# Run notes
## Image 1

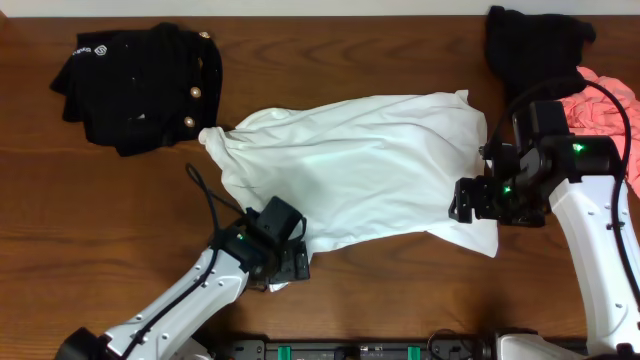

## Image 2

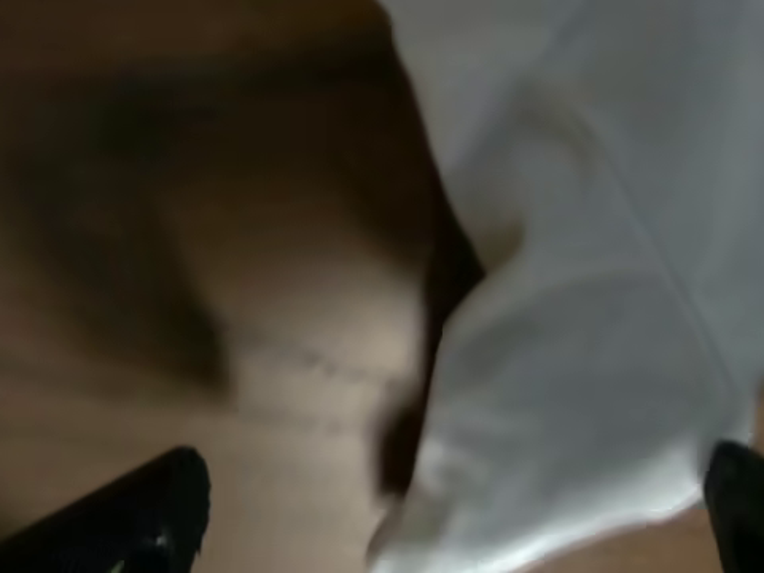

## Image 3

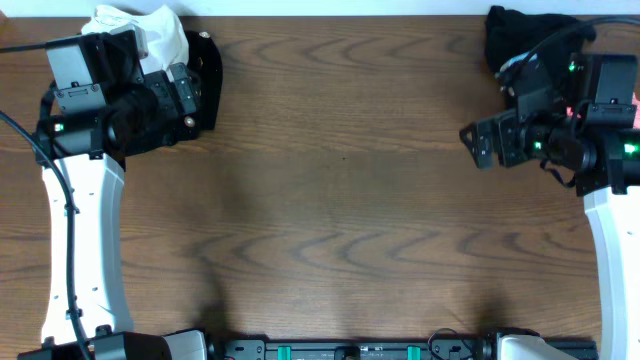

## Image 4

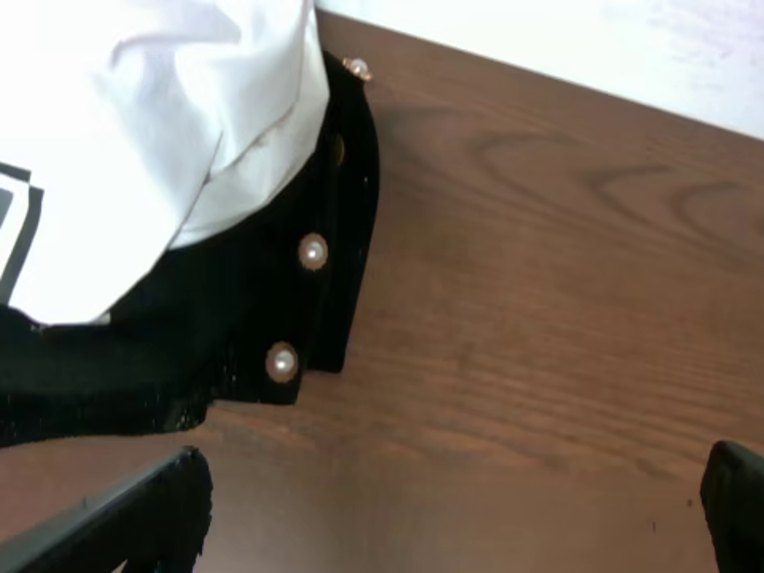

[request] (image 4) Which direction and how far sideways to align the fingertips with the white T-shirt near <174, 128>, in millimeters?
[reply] 131 to the left
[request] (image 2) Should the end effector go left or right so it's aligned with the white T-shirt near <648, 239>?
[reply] right
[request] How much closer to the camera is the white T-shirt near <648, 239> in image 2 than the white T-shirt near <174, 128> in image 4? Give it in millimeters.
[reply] 145
